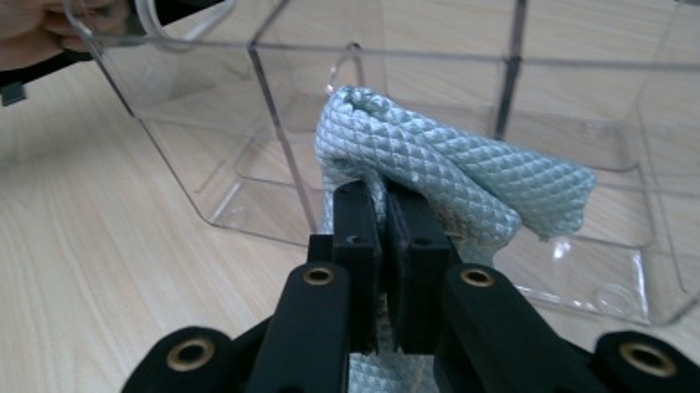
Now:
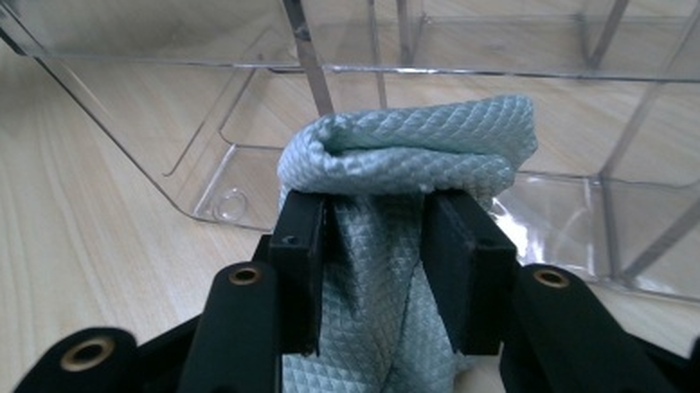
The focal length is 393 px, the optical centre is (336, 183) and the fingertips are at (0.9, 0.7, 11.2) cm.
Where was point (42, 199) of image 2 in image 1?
[55, 257]
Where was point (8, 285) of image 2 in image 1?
[30, 328]
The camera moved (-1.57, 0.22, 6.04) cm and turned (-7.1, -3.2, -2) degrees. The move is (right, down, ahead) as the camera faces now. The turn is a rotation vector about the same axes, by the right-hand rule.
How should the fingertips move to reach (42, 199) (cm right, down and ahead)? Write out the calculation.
Match in image 1: (55, 257)
Lens distortion: small
Without the rotation = (55, 257) rotated by (7.1, 3.2, 2) degrees = (89, 197)
Disparity in x = 89 − 42 = 47 px
Pixels from centre = 89 − 336 = -247 px
Depth = (focal length × move right − pixels from centre × move ahead) / disparity = (393 × (-1.57) − (-247) × 6.04) / 47 = (-617.01 − (-1491.88)) / 47 = 874.87 / 47 = 18.6 cm
Right of the camera ≈ -14.1 cm
Down from the camera ≈ 0.7 cm
Offset = (right, down, depth) − fingertips = (-14.1, 0.7, 18.6) − (0.9, 0.7, 11.2) = (-15.0, 0.0, 7.4) cm
Is that point where the fingertips would close? no
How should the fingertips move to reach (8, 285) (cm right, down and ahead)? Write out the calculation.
Match in image 1: (30, 328)
Lens distortion: small
Without the rotation = (30, 328) rotated by (7.1, 3.2, 2) degrees = (70, 261)
Disparity in x = 70 − 8 = 62 px
Pixels from centre = 70 − 336 = -266 px
Depth = (focal length × move right − pixels from centre × move ahead) / disparity = (393 × (-1.57) − (-266) × 6.04) / 62 = (-617.01 − (-1606.64)) / 62 = 989.63 / 62 = 16.0 cm
Right of the camera ≈ -13.5 cm
Down from the camera ≈ 4.2 cm
Offset = (right, down, depth) − fingertips = (-13.5, 4.2, 16.0) − (0.9, 0.7, 11.2) = (-14.4, 3.5, 4.8) cm
Is that point where the fingertips would close? no
